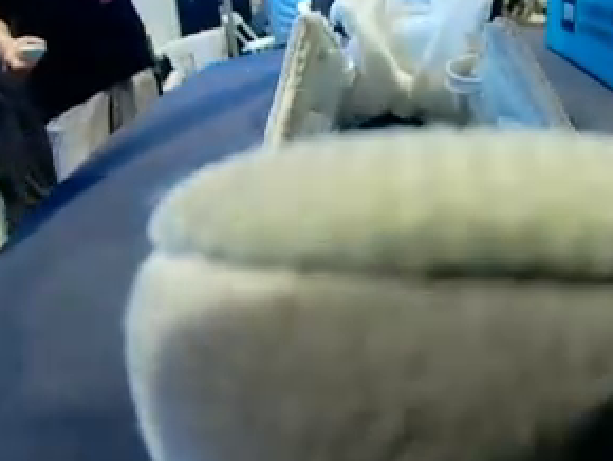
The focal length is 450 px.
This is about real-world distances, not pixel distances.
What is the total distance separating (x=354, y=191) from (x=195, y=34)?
16.986 ft

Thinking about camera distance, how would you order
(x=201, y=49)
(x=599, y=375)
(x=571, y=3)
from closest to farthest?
(x=599, y=375) → (x=571, y=3) → (x=201, y=49)

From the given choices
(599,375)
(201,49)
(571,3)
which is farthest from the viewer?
(201,49)

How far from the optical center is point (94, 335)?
0.725ft

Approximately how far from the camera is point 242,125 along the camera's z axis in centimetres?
45.5

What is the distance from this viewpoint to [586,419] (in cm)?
2.8

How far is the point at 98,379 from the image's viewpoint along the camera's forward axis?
191 mm

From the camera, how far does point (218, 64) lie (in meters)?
0.897

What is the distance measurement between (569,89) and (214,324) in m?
0.466

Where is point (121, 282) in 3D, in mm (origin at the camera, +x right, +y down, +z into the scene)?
(-116, 27, 256)

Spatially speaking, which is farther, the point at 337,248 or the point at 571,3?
the point at 571,3

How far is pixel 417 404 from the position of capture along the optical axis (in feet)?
0.107

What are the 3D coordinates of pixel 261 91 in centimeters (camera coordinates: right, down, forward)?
(-6.8, -17.8, 56.6)

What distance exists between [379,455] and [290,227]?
2.1 centimetres

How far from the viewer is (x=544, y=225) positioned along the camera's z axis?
30mm

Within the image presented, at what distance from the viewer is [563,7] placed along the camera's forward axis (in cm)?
48.2

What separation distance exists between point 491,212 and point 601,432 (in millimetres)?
21

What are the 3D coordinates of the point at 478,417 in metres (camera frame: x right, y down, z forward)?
(0.013, 0.015, 0.031)

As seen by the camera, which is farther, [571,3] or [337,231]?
[571,3]

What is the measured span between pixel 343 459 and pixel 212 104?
0.586 m

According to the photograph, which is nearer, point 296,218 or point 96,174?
point 296,218

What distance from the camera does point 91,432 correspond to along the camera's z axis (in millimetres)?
165
